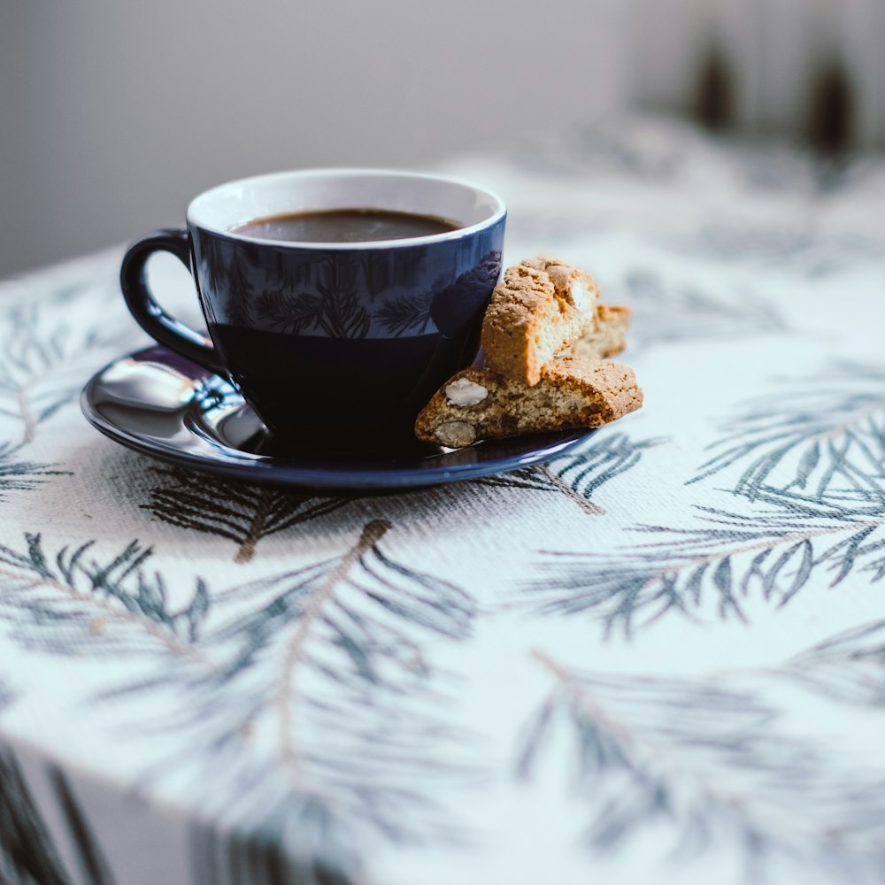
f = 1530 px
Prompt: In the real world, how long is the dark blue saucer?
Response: 14.3 cm.

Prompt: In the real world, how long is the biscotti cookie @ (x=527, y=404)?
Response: 6.2 cm.

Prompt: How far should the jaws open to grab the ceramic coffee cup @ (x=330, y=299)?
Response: Roughly 10.2 cm.

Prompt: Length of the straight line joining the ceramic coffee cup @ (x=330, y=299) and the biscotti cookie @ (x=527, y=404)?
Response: 6.2 cm

